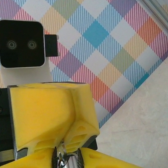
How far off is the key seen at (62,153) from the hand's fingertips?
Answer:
0.7 cm
